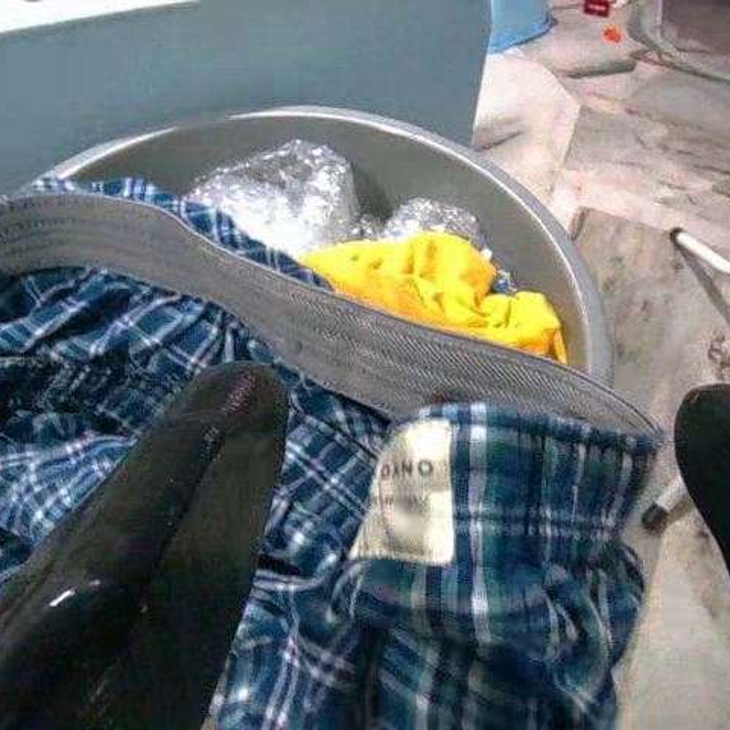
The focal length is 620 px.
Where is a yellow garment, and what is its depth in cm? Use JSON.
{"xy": [432, 280], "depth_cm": 33.2}
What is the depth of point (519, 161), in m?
1.252
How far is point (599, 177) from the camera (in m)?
1.251
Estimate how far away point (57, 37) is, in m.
0.321
